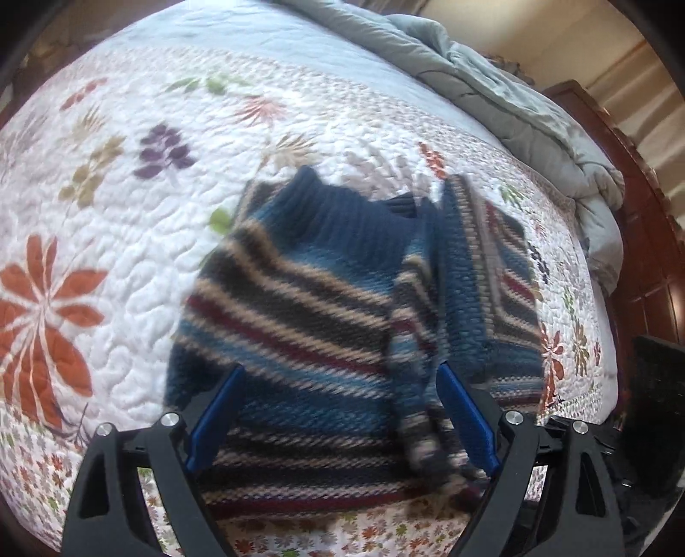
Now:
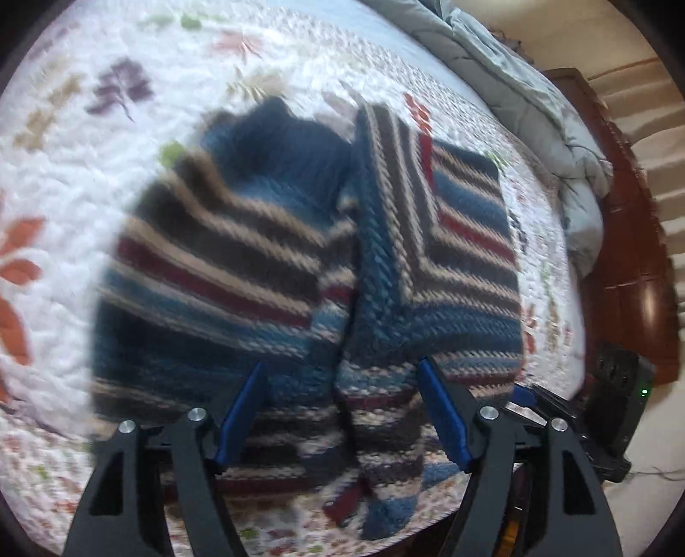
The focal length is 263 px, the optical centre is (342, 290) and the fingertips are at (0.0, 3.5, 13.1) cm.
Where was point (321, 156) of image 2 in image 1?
[354, 220]
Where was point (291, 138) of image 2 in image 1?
[328, 206]
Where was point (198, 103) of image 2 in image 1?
[236, 170]
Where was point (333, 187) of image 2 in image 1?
[370, 247]
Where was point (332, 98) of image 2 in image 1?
[353, 158]
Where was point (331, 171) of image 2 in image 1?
[364, 232]
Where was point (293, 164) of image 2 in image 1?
[333, 230]
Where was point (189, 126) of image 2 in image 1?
[230, 192]
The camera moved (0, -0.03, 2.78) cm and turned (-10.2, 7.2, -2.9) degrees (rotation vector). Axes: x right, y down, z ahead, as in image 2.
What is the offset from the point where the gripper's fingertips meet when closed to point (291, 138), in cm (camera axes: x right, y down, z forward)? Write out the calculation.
Match in image 1: (328, 206)
Lens distortion: too large to triangulate
Depth by eye ≈ 15.4 cm
Right of the camera ≈ -3.5 cm
Down from the camera ≈ -10.2 cm
From the fingertips = (right, down, depth) − fingertips = (-3.5, -10.2, 15.4) − (0.0, 3.5, 13.1) = (-3.5, -13.7, 2.3) cm
Between the fingers? no
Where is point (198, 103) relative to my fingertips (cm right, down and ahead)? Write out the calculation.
Match in image 1: (236, 170)
Lens distortion: too large to triangulate
Depth by eye ≈ 15.2 cm
Right of the camera ≈ -11.9 cm
Down from the camera ≈ -15.4 cm
From the fingertips = (right, down, depth) − fingertips = (-11.9, -15.4, 15.2) − (0.0, 3.5, 13.1) = (-11.9, -18.9, 2.1) cm
Between the fingers? no
